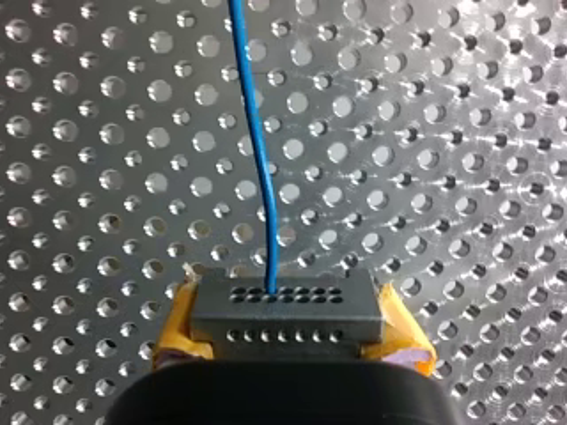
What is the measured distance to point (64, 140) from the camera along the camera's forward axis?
0.234 meters

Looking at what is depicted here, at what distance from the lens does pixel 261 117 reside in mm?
235

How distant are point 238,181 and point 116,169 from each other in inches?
2.14

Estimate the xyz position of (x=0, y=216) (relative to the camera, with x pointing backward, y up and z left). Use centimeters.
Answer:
(-23.9, -0.2, 12.6)

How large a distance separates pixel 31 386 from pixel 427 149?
0.217 m

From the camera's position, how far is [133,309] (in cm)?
24.8

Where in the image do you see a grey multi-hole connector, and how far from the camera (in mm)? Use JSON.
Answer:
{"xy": [286, 309], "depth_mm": 116}

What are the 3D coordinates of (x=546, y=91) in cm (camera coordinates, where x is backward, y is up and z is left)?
(-23.7, 5.3, -11.5)

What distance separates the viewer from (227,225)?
243 mm

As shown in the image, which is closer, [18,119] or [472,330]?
[18,119]

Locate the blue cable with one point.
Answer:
(256, 140)

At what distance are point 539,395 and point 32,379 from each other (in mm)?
247

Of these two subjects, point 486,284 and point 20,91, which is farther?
point 486,284

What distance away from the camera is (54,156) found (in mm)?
235

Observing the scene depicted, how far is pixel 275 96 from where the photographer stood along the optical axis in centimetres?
23.4

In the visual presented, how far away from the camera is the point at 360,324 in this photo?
11.3 centimetres

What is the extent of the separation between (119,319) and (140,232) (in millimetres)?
43

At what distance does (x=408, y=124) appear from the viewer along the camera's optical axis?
0.780ft
